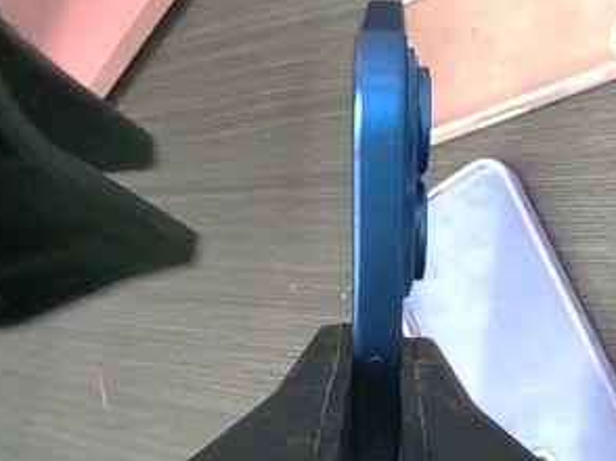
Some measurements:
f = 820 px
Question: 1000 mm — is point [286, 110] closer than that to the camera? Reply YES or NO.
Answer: YES

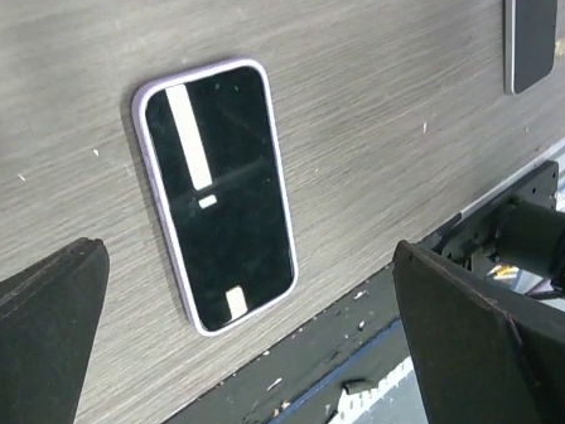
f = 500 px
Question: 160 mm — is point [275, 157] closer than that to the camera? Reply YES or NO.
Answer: NO

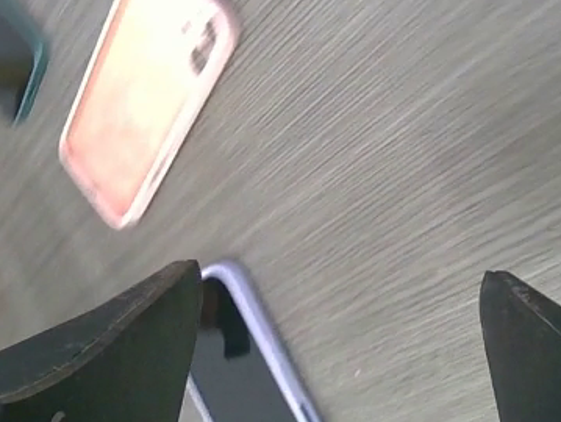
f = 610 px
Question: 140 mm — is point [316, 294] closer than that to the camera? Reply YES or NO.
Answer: NO

